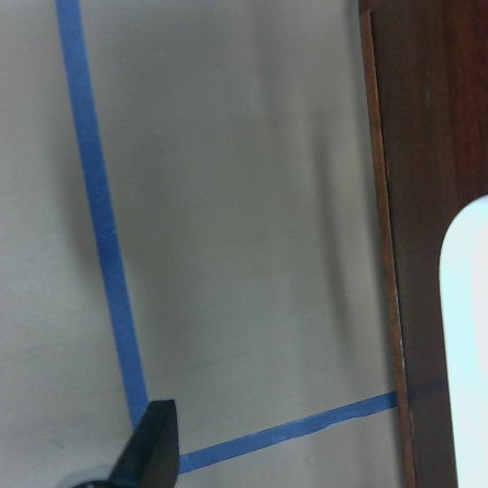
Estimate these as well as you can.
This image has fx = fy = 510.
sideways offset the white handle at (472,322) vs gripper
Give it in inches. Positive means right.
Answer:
+1.4
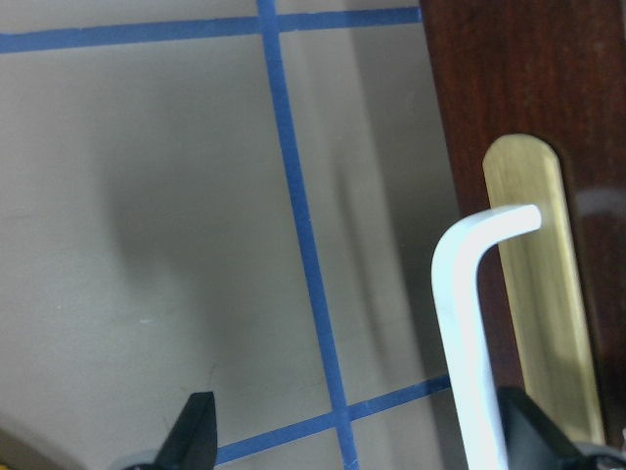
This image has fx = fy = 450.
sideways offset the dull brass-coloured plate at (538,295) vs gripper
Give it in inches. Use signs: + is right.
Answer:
+2.4
